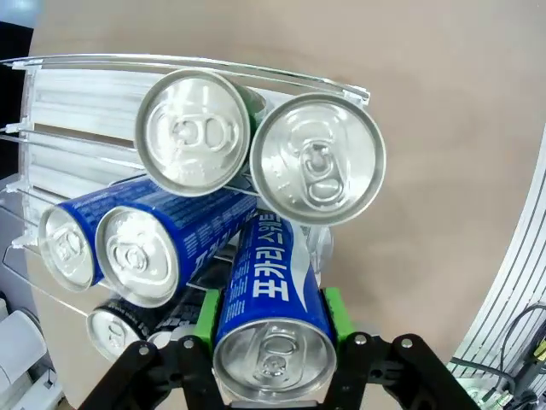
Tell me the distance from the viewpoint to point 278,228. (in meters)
0.183

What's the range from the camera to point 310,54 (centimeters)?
23.1

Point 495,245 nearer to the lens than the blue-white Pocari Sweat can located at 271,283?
No

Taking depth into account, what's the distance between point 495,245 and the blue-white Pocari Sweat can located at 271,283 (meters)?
0.260

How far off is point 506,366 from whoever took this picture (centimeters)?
44.2

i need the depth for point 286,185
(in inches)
4.7

